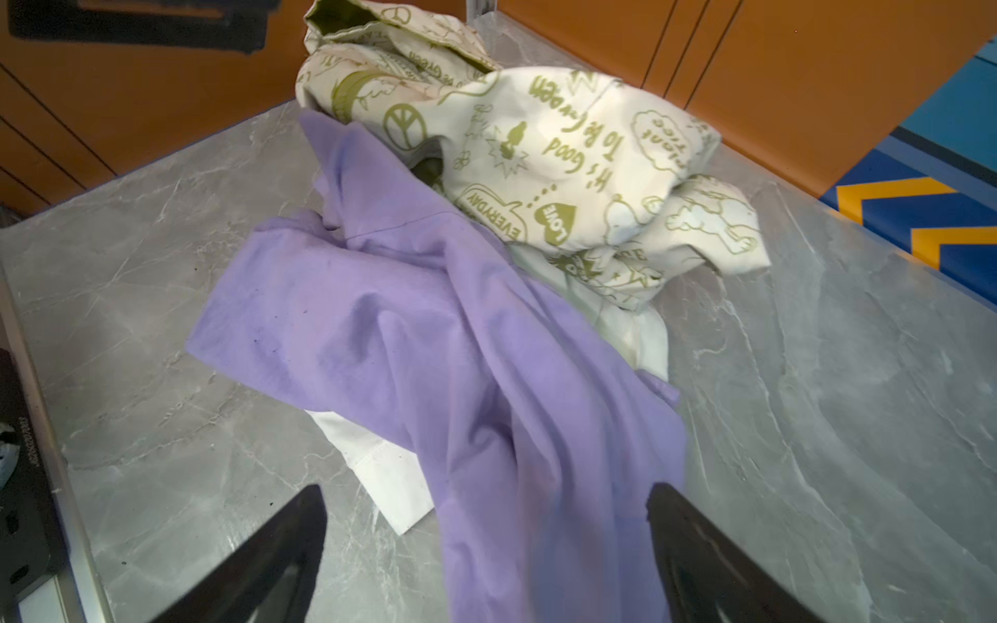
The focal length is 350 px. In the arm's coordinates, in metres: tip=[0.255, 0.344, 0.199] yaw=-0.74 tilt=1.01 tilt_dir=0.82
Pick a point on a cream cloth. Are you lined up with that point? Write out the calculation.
Cream cloth: pixel (566, 161)
Going straight down, the gripper lands at: (480, 513)
Error right in the image ≈ 0.052 m
Error up in the image ≈ 0.173 m
Image right, in the arm's axes = (cos(yaw), sin(yaw)) = (cos(-0.74), sin(-0.74)) = (0.738, -0.674)
Image up, in the arm's axes = (-sin(yaw), cos(yaw)) = (0.674, 0.738)
Move = error right × image right + error up × image up = 0.052 × (0.738, -0.674) + 0.173 × (0.674, 0.738) = (0.155, 0.093) m
New position = tip + move = (0.255, 0.344) + (0.155, 0.093) = (0.410, 0.437) m
Distance to move = √(0.155² + 0.093²) = 0.181 m
Lined up (within 0.02 m)? 0.181 ≥ 0.02, so no
